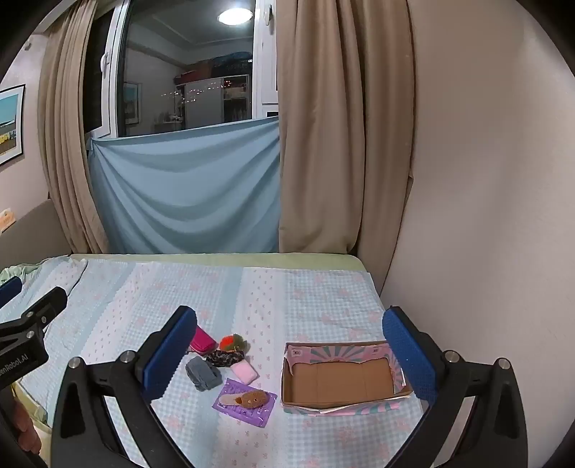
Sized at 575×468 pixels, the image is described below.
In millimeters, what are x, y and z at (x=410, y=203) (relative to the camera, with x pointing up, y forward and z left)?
(182, 838, -527)

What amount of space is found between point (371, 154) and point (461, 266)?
568 millimetres

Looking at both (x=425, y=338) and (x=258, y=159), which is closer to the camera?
(x=425, y=338)

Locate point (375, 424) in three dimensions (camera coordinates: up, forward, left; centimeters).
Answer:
(-46.1, 39.5, -22.4)

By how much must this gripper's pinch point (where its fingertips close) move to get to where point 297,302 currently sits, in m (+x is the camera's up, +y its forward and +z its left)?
(-0.174, 0.672, -0.033)

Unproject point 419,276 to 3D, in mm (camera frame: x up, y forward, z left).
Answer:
(-126, 774, -527)

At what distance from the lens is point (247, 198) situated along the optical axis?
45.57 inches

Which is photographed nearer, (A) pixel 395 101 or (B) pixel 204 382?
(B) pixel 204 382

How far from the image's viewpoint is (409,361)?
0.254ft

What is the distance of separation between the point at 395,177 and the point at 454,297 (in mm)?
543

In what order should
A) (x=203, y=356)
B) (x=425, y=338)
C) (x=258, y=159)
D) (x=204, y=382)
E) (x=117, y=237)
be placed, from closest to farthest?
(x=425, y=338) < (x=204, y=382) < (x=203, y=356) < (x=258, y=159) < (x=117, y=237)

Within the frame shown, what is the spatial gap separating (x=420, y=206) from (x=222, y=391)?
945 millimetres

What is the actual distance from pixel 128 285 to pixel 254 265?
62.7cm

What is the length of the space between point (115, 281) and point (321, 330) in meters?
0.99

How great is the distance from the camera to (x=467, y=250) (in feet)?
1.66

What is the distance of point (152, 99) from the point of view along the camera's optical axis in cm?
131.1

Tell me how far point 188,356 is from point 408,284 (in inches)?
35.53

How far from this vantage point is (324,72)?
0.65 metres

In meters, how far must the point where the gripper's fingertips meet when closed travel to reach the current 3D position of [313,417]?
0.51

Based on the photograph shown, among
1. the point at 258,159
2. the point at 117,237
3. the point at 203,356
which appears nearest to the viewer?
the point at 203,356

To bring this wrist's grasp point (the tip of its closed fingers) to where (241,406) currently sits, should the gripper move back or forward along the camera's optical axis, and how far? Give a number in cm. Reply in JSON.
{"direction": "forward", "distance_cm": 33.1}

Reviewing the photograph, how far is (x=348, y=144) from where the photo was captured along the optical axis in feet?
2.55

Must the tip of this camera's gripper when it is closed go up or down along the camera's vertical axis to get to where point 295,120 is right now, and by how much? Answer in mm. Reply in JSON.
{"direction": "up", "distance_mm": 521}

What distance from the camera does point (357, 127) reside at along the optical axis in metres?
0.75

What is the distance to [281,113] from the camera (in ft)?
2.57

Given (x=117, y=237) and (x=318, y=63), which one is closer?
(x=318, y=63)

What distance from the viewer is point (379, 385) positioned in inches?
19.36
